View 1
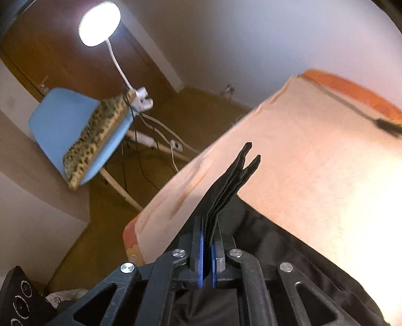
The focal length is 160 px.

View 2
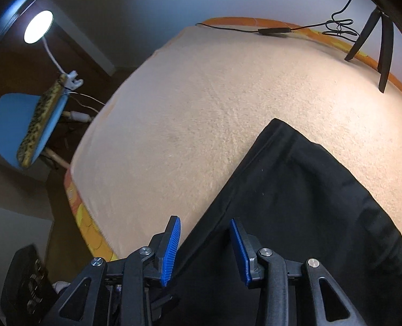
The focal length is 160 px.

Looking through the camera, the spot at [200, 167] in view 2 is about 19 cm away.
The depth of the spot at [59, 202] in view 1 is 78 cm.
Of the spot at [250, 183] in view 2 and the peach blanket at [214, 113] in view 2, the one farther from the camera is the peach blanket at [214, 113] in view 2.
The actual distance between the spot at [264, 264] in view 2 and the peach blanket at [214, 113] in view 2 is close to 18 cm.
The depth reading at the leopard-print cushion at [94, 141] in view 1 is 41 cm.
